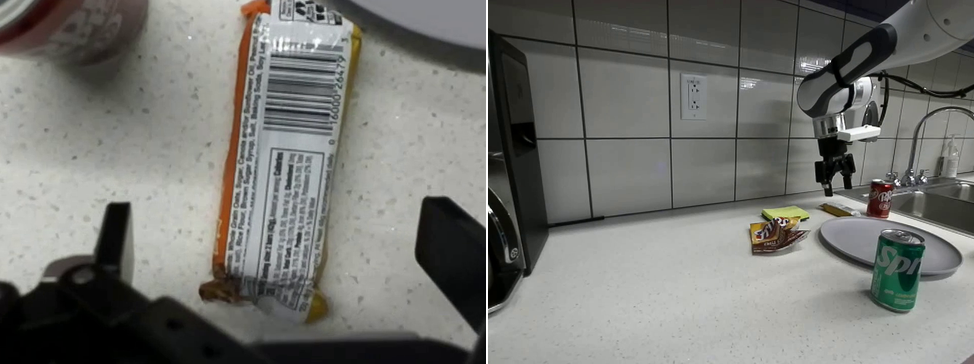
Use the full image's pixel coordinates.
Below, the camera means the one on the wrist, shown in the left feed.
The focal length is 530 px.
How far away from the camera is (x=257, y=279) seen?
20.2 cm

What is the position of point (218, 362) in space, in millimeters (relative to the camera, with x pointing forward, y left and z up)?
(82, 4, -27)

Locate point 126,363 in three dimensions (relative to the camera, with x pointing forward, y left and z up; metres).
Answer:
(0.095, 0.021, -0.033)

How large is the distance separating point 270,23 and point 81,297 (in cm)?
12.3

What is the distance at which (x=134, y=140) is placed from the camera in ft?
0.71

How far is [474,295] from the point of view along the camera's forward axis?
5.54 inches

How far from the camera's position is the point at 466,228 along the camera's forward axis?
0.471 feet

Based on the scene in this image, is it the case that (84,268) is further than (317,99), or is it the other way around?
(317,99)

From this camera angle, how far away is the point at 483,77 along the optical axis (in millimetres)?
217

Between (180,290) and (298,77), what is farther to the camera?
(180,290)

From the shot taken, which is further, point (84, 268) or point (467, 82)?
point (467, 82)

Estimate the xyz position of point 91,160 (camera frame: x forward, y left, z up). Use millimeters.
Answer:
(219, 64, 9)

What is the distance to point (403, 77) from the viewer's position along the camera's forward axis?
0.709ft

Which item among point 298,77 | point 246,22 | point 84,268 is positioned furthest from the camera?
point 246,22

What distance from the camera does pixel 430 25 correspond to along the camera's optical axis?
7.81 inches

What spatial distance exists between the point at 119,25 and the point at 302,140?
0.08 m

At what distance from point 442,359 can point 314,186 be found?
0.11 meters

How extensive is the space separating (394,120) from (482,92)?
0.113 ft

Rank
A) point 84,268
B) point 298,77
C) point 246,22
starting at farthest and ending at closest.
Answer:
point 246,22 → point 298,77 → point 84,268

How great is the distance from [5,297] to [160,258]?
0.12m

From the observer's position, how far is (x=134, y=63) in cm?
21.2

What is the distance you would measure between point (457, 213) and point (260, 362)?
0.09 meters

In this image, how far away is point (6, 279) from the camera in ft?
0.74
